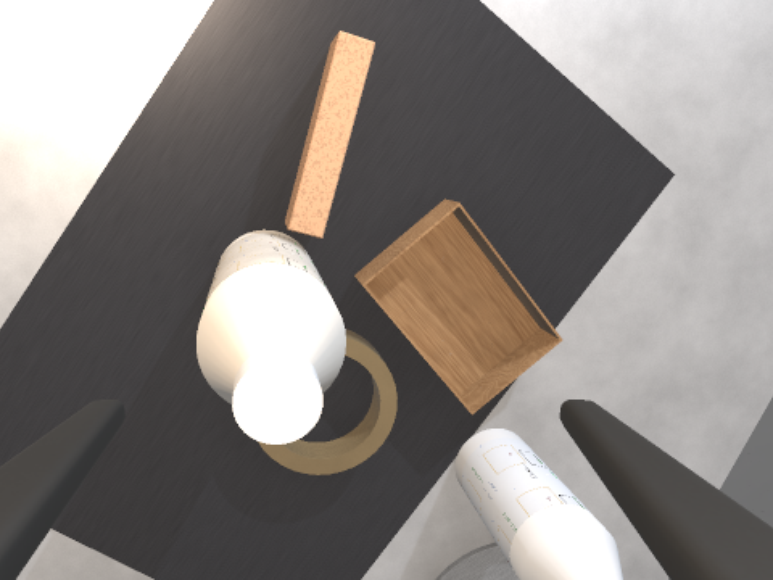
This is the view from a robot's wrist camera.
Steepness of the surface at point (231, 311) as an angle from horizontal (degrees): 64 deg
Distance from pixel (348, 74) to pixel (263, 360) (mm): 200 mm
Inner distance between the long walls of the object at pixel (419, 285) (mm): 76 mm
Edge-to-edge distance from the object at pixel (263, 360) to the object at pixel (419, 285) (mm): 27 mm
